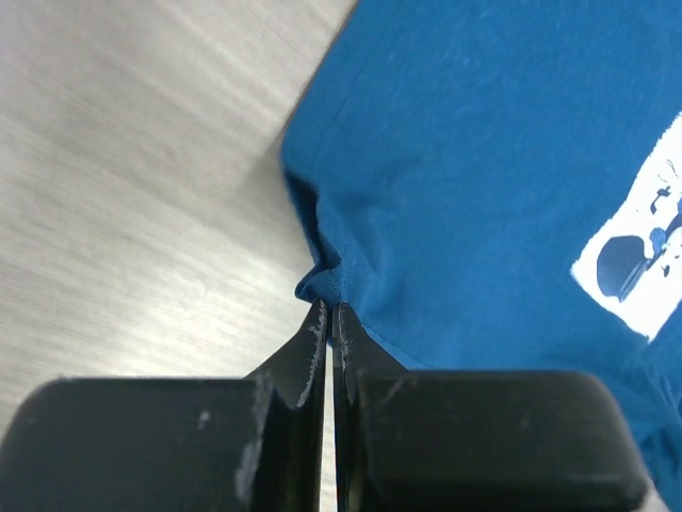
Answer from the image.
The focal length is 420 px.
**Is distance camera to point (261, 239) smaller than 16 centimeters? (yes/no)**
no

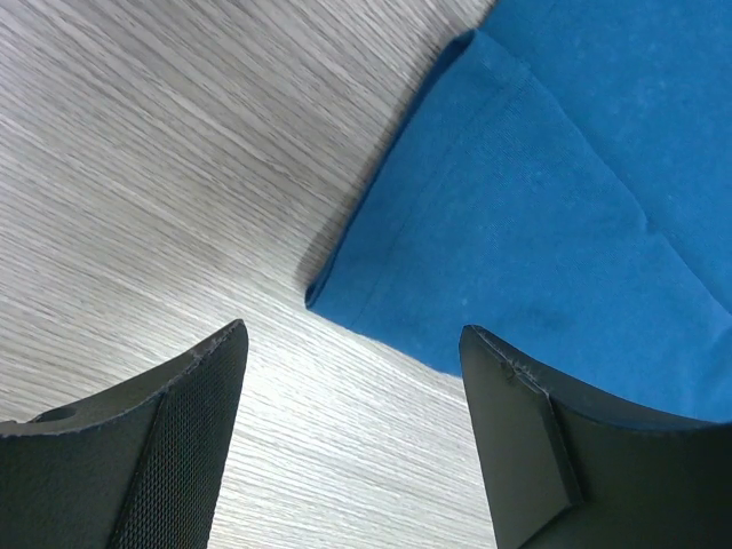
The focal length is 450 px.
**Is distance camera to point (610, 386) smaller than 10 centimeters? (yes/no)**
no

